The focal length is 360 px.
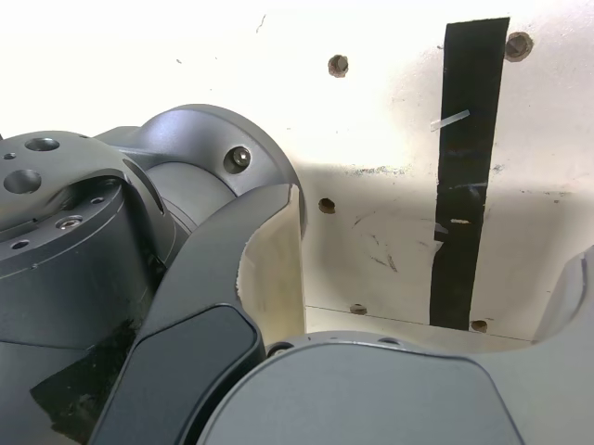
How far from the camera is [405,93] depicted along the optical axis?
0.146 meters

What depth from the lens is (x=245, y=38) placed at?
0.156 metres

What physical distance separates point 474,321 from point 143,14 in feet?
0.736

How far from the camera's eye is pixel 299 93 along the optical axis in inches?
6.32

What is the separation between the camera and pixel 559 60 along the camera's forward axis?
12.4 cm

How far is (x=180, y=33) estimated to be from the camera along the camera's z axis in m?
0.165

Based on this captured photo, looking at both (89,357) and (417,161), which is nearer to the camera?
(89,357)

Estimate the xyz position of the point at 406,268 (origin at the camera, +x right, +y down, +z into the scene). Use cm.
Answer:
(5.9, 2.4, 18.9)

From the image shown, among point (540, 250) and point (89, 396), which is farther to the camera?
point (540, 250)

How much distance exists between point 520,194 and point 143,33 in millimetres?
185

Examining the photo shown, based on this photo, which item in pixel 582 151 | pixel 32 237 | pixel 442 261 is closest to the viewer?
pixel 32 237

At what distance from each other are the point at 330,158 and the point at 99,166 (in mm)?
101

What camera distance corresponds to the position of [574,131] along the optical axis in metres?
0.133

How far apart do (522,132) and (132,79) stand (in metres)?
0.182

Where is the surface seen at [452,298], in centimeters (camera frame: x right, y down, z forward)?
(8.3, 3.9, 18.9)

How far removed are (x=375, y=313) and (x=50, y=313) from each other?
0.166 m

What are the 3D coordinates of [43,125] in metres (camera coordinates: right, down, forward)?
(-0.158, -0.061, 0.225)

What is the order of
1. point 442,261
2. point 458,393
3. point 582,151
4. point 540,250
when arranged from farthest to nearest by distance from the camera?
point 442,261
point 540,250
point 582,151
point 458,393

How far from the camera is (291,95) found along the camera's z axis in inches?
6.38

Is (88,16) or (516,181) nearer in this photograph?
(516,181)

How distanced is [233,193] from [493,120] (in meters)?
0.114

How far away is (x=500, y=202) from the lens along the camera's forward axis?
0.509ft

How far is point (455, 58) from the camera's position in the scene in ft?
0.439
